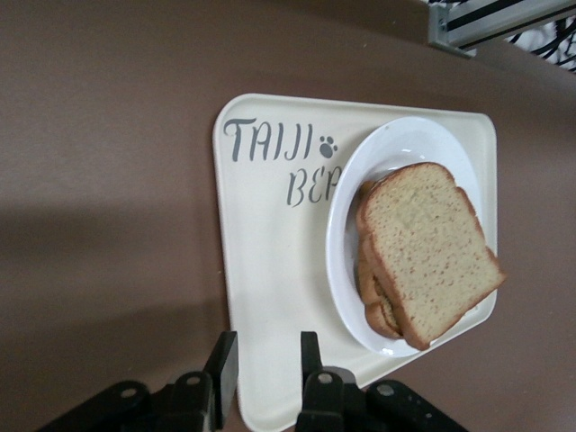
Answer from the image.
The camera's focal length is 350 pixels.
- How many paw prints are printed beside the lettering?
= There is one paw print.
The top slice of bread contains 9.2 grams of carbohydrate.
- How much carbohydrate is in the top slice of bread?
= The top slice of bread contains 9.2 grams of carbohydrate.
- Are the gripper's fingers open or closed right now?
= Open
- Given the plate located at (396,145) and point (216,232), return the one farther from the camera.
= plate located at (396,145)
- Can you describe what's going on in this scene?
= A cream tray with dark lettering and a paw print sits on a brown surface, holding a white round plate with stacked slices of bread. Two black gripper fingers reach in from the bottom edge, and a metal bar with some dark cables shows in the top right corner.
